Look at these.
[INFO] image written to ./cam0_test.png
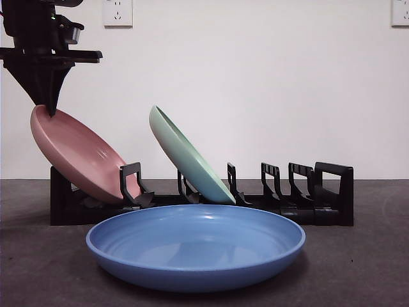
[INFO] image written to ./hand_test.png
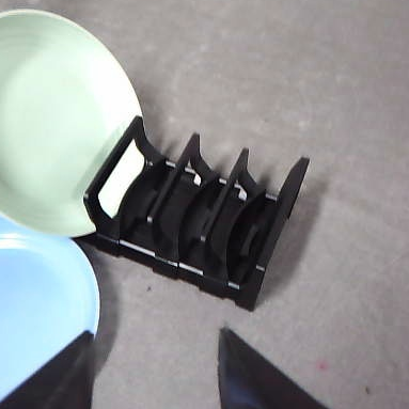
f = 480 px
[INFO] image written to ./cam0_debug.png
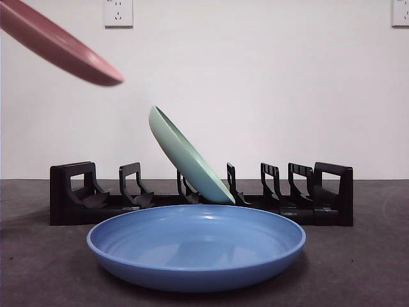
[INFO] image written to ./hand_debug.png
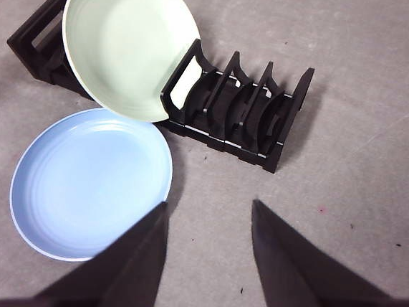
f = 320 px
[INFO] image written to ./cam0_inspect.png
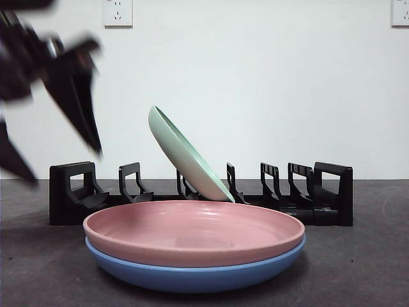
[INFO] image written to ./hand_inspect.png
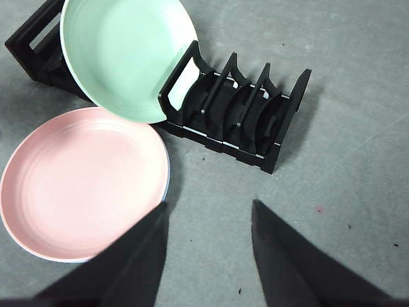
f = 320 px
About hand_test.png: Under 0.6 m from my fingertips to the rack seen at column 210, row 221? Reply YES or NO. YES
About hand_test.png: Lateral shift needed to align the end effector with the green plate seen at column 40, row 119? 0.106 m to the left
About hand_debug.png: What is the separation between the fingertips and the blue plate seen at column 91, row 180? 0.333 m
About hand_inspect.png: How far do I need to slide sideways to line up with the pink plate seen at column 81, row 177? 0.166 m to the left
